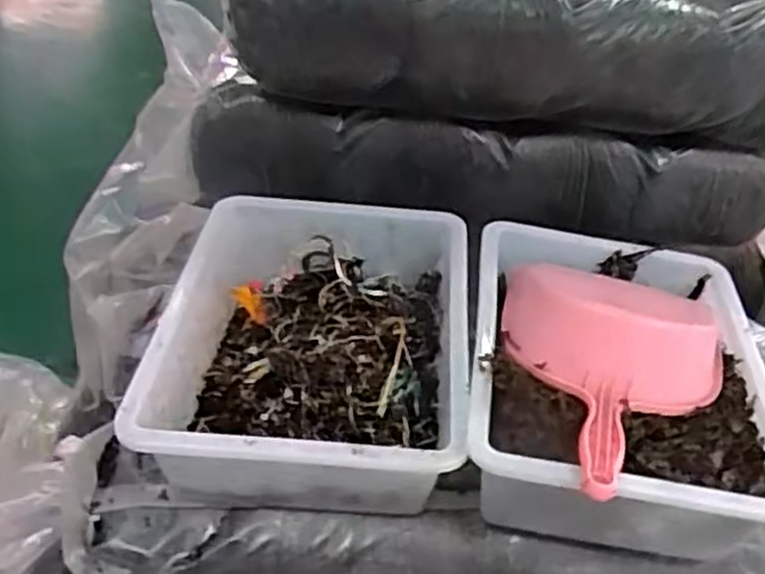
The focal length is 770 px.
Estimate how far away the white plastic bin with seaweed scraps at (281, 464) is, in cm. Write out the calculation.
Endpoints: (116, 410), (468, 410)
Physical span ≈ 34.5 cm
Apparent span = 468 − 116 = 352 px
Distance from the camera = focal length × physical span / apparent span = 770 × 34.5 / 352 = 75.5 cm
